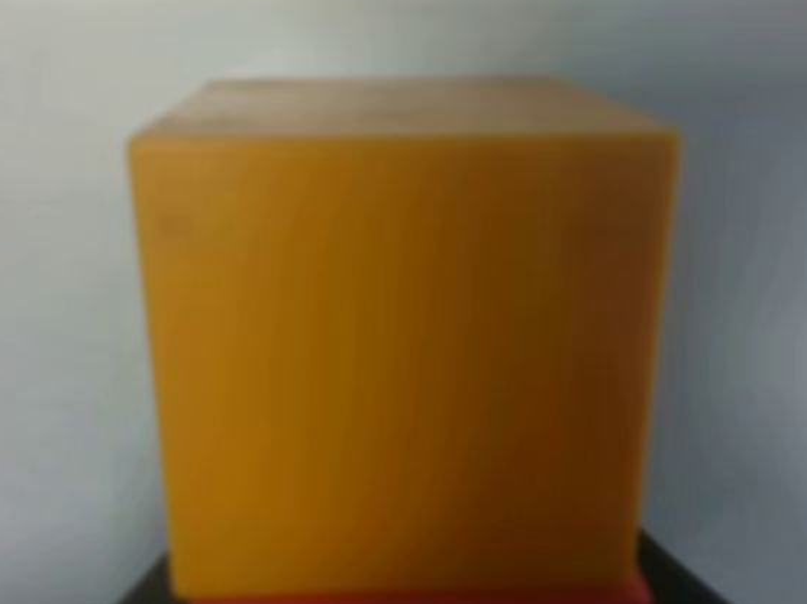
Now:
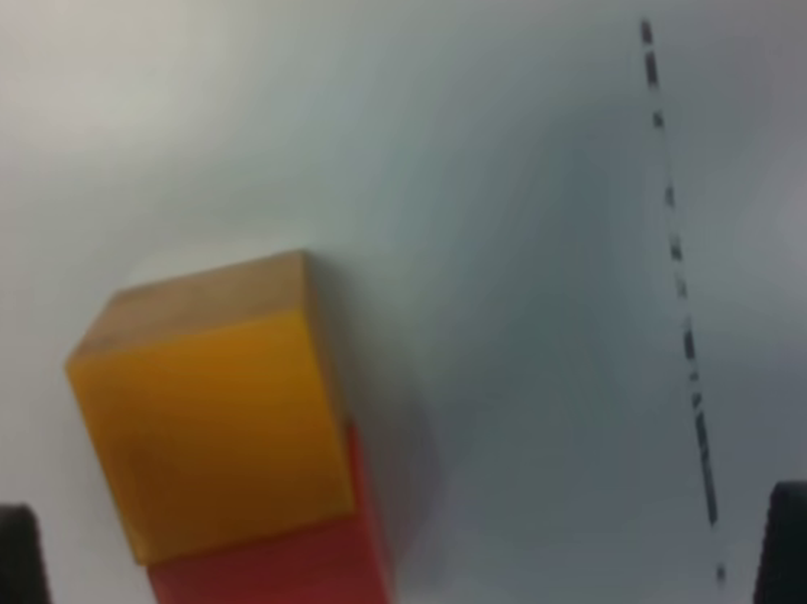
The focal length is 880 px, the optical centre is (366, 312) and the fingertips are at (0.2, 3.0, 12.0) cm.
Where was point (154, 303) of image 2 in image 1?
[302, 99]
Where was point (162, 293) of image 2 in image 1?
[313, 92]
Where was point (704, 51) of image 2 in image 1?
out of view
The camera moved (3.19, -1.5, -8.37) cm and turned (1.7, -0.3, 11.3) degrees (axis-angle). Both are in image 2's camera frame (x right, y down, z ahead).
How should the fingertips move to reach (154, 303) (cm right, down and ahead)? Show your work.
Match in image 1: (302, 99)
Lens distortion: small
Corrected for the turn = (302, 99) rotated by (-1.7, 0.3, -11.3) degrees = (269, 142)
Disparity in y = 142 - 303 = -161 px
Pixels from centre = 142 - 312 = -170 px
Depth = (focal length * move down - pixels from centre * move ahead) / disparity = (880 * (-1.5) - (-170) * (-8.37)) / (-161) = (-1320 - 1422.9) / (-161) = -2742.9 / (-161) = 17.0 cm
Right of the camera = (x - centre x) * depth / focal length = (154 - 366) * 17.0 / 880 = -4.1 cm
Down from the camera = (y - centre y) * depth / focal length = (303 - 312) * 17.0 / 880 = -0.2 cm
From the fingertips = (right, down, depth) - fingertips = (-4.1, -0.2, 17.0) - (0.2, 3.0, 12.0) = (-4.3, -3.2, 5.0) cm
Is that point where the fingertips would close? no
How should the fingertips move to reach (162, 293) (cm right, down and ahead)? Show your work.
Match in image 1: (313, 92)
Lens distortion: small
Corrected for the turn = (313, 92) rotated by (-1.7, 0.3, -11.3) degrees = (279, 134)
Disparity in y = 134 - 293 = -159 px
Pixels from centre = 134 - 312 = -178 px
Depth = (focal length * move down - pixels from centre * move ahead) / disparity = (880 * (-1.5) - (-178) * (-8.37)) / (-159) = (-1320 - 1489.86) / (-159) = -2809.86 / (-159) = 17.7 cm
Right of the camera = (x - centre x) * depth / focal length = (162 - 366) * 17.7 / 880 = -4.1 cm
Down from the camera = (y - centre y) * depth / focal length = (293 - 312) * 17.7 / 880 = -0.4 cm
From the fingertips = (right, down, depth) - fingertips = (-4.1, -0.4, 17.7) - (0.2, 3.0, 12.0) = (-4.3, -3.4, 5.7) cm
Is that point where the fingertips would close? no
